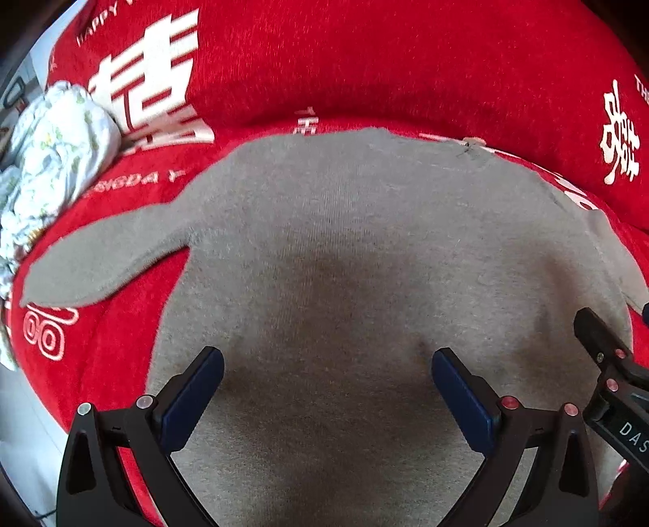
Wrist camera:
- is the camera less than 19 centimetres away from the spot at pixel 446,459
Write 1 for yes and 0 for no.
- 1
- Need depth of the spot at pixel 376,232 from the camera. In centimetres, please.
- 17.3 centimetres
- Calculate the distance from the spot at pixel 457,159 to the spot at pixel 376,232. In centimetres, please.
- 16.6 centimetres
